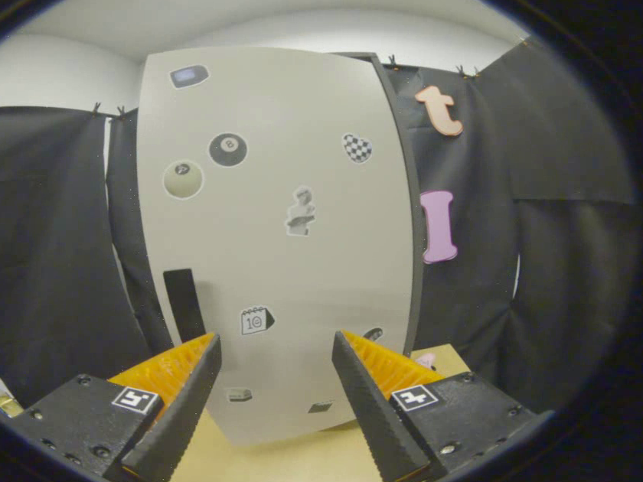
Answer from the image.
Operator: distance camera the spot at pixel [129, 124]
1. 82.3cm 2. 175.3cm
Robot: 1
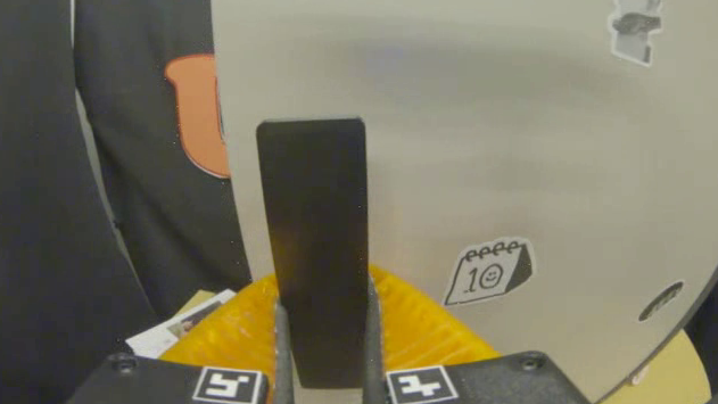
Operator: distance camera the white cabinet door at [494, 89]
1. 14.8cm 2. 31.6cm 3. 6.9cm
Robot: 1
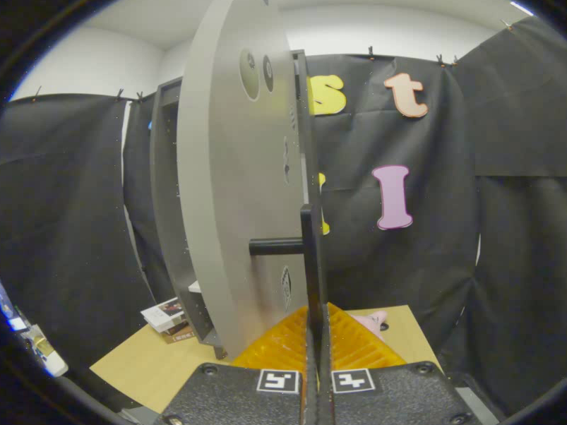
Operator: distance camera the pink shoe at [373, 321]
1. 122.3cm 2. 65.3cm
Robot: 2
